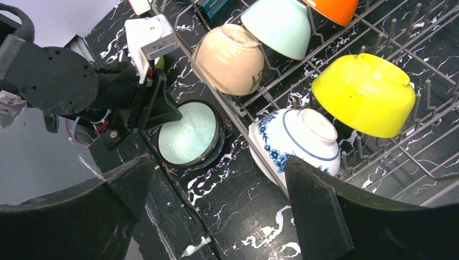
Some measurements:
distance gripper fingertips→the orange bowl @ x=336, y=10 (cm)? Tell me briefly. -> About 30.6 centimetres from the orange bowl.
